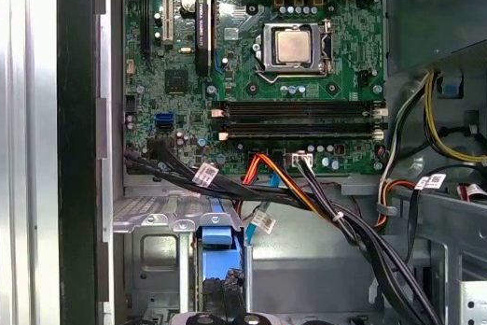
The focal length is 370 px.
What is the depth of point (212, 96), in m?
0.35
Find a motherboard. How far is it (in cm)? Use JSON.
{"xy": [253, 30], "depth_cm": 34.7}
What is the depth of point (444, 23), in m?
0.27
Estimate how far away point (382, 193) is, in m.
0.34
